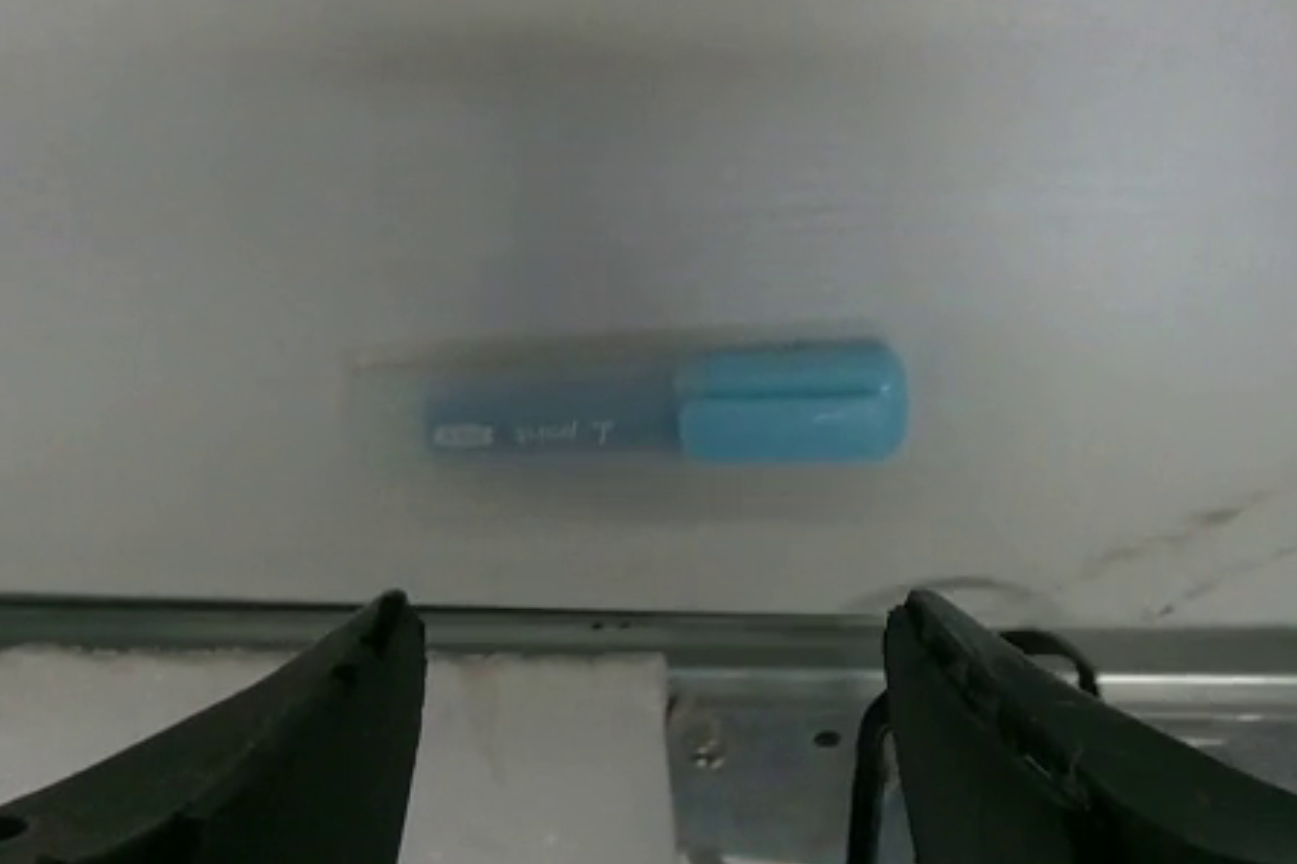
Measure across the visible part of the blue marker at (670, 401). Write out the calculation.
True size ≈ 10.0 cm
Edge pixels: (428, 401), (905, 401)
Apparent size = 905 − 428 = 477 px
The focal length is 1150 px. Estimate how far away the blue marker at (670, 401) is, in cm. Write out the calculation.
Distance = focal length × true size / apparent size = 1150 × 10.0 / 477 = 24.1 cm
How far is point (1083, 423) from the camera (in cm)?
23.7
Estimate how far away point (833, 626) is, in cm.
27.4
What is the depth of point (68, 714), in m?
0.30
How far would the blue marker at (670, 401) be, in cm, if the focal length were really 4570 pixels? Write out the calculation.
Distance = focal length × true size / apparent size = 4570 × 10.0 / 477 = 95.8 cm
